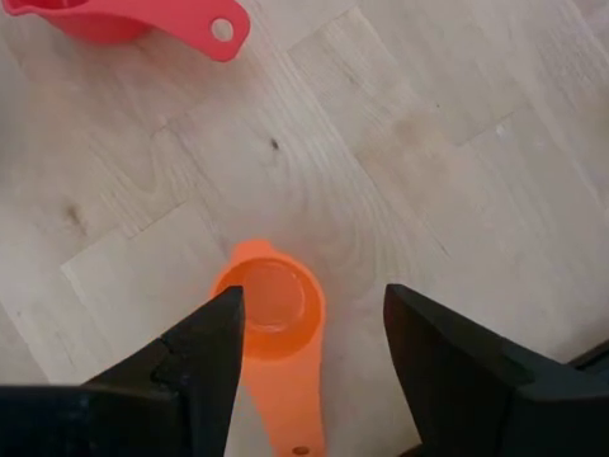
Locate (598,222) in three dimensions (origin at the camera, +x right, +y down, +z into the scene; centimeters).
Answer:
(15.7, -0.3, 23.0)

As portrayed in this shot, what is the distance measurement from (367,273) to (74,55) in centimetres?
21.7

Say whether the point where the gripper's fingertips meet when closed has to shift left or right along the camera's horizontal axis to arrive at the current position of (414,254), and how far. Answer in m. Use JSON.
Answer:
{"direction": "right", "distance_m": 0.058}

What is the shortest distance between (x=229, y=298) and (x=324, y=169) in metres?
0.152

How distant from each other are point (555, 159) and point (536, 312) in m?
0.084

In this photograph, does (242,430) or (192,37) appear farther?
(242,430)

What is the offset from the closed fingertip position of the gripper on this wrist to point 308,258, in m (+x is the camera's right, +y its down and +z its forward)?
(-0.001, -0.002, 0.126)

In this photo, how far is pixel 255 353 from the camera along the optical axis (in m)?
0.213

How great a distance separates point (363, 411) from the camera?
0.237 metres

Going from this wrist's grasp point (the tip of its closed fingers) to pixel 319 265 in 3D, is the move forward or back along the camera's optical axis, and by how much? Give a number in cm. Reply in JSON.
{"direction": "forward", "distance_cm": 12.6}

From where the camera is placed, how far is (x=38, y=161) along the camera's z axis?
239 millimetres

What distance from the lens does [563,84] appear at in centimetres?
22.9

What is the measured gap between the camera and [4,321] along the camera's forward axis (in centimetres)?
24.3

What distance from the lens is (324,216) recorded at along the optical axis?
0.235 metres

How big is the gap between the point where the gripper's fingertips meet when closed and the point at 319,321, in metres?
0.100

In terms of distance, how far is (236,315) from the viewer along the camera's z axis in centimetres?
8.9

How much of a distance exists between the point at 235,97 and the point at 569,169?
187 mm

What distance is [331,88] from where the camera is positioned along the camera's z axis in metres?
0.233

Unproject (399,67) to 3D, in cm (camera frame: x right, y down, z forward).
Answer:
(5.2, -8.9, 23.2)

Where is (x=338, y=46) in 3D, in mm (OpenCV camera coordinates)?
(18, -102, 232)

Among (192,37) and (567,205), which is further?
(567,205)

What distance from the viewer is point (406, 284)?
0.234 m

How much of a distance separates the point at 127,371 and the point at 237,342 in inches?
1.39

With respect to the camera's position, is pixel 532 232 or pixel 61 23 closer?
pixel 61 23

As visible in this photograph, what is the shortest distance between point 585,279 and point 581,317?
2.1 centimetres
